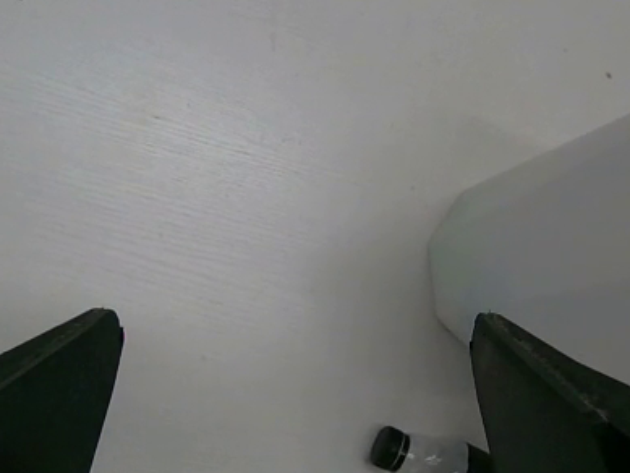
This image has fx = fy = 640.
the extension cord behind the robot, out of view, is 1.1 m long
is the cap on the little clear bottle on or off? it's on
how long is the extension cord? the extension cord is 1.1 m long.
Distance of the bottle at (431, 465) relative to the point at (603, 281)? About 24.9 cm
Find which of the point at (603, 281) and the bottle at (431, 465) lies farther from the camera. The bottle
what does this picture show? a pale, faintly grained surface seen between two dark gripper fingers, with a small clear bottle with a black cap at the bottom and a big whitish object on the right.
